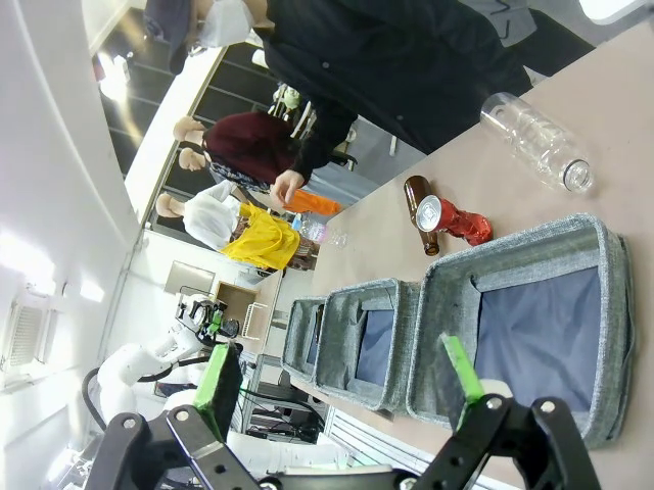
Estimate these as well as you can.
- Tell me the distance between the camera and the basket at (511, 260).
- From the lens, the basket at (511, 260) is about 43.6 centimeters away.
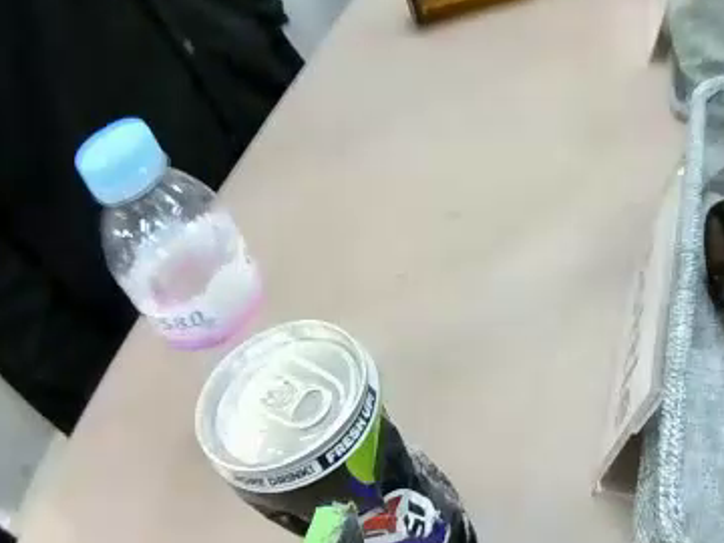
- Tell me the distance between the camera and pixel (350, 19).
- From the lens, pixel (350, 19) is about 68.4 centimeters away.
